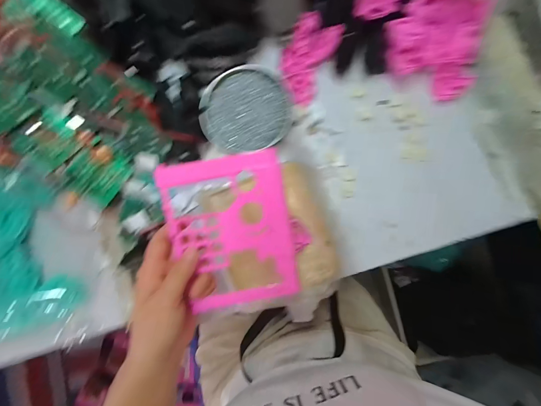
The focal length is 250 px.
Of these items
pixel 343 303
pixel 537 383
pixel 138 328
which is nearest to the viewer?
pixel 138 328

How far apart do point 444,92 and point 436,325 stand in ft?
2.73

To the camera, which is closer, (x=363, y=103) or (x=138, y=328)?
(x=138, y=328)

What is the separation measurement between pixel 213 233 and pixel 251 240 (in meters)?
0.04

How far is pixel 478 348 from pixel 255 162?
97.8 cm

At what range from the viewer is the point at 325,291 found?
349mm

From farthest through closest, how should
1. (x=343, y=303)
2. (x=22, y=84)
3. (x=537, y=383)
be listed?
(x=537, y=383), (x=343, y=303), (x=22, y=84)

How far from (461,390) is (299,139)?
38.83 inches

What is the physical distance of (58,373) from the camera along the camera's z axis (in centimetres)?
99.8

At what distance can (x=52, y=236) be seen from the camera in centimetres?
38.7

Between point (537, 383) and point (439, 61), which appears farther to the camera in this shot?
point (537, 383)

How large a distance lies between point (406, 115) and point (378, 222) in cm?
17.1

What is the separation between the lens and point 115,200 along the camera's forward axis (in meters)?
0.38

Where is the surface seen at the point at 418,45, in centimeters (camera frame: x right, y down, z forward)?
(21.5, -22.8, 35.6)

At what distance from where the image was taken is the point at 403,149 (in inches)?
14.80

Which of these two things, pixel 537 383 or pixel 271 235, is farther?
pixel 537 383

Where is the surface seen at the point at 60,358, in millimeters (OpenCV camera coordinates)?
(-869, 643, 1015)

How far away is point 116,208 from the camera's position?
0.38m

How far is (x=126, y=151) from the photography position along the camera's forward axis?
1.237 ft

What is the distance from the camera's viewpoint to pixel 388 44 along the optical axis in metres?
0.37

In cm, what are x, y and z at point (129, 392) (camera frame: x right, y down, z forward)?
(-14.3, 19.2, 24.9)

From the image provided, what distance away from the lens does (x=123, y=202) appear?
1.253 ft

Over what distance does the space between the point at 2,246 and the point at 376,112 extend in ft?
1.98
